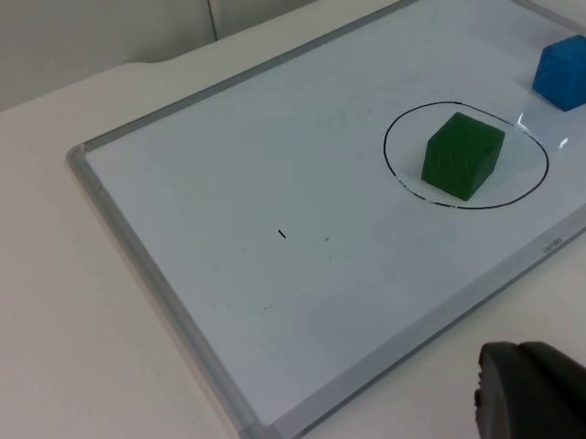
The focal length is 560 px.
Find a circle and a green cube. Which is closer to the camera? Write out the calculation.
Circle: at (522, 169), depth ≈ 53.5 cm
Green cube: at (462, 153), depth ≈ 48.2 cm
Compare the depths: 48.2 < 53.5
Answer: green cube
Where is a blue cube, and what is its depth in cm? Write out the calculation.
Location: (560, 78)
Opposite edges: (559, 42), (559, 107)
Size in the image = 107 - 42 = 65 px
Real size ≈ 6.4 cm
Distance = focal length · real size / size in the image = 560 · 6.4 / 65 = 55.1 cm
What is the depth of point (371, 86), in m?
0.638
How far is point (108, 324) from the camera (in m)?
0.455
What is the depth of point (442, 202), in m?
0.513
